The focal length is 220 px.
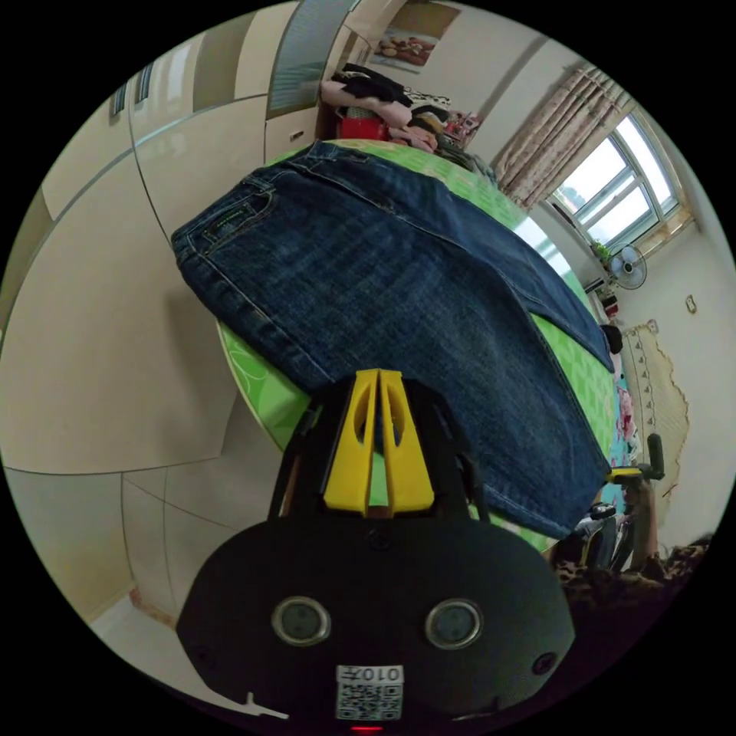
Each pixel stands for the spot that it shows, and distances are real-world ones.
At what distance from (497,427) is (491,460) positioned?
0.04 m

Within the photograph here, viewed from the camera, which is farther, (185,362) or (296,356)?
(185,362)

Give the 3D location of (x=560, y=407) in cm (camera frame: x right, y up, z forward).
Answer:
(30.2, -5.0, 26.2)

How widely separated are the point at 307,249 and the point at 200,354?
1.850 feet

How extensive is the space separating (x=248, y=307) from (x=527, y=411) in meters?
0.34

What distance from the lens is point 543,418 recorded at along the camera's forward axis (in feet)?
0.80

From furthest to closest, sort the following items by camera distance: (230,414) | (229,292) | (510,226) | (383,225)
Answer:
(230,414) → (510,226) → (383,225) → (229,292)

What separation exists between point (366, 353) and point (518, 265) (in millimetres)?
407

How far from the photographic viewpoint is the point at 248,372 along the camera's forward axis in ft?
0.56

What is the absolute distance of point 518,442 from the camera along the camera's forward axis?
21.5cm

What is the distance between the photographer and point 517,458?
20.9 centimetres

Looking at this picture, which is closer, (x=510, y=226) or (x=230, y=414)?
(x=510, y=226)

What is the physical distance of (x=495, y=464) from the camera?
199 millimetres

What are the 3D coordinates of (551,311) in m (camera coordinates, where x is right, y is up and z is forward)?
(0.378, 0.133, 0.343)

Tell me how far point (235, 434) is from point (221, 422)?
0.10m

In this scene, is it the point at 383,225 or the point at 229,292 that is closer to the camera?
the point at 229,292

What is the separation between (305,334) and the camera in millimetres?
180

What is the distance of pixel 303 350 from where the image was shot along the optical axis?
17.7cm

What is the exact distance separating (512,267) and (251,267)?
1.428 ft

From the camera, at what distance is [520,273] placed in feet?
1.11

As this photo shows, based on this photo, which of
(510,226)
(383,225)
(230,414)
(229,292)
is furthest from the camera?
(230,414)

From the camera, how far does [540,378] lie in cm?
26.1

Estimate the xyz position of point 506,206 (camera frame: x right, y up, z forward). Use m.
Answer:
(0.479, 0.593, 0.524)
